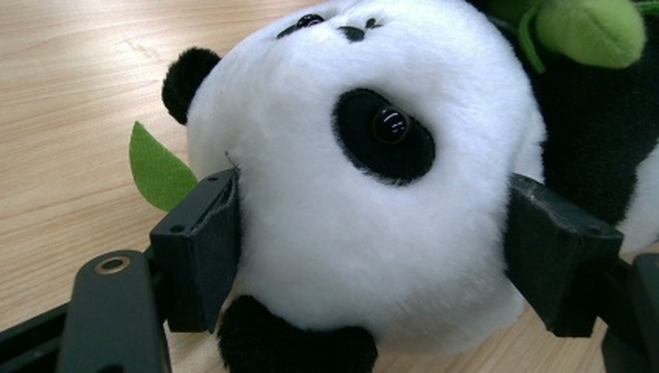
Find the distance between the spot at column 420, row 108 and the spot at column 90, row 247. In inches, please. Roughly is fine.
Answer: 6 in
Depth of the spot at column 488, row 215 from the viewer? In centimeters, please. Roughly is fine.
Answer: Around 8 cm.
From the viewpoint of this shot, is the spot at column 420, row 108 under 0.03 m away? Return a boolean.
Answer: False
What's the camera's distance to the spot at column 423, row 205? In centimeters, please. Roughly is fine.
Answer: 9 cm or so.
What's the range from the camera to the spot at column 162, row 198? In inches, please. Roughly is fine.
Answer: Maybe 5 in.
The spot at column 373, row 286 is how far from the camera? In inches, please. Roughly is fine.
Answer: Its depth is about 4 in.
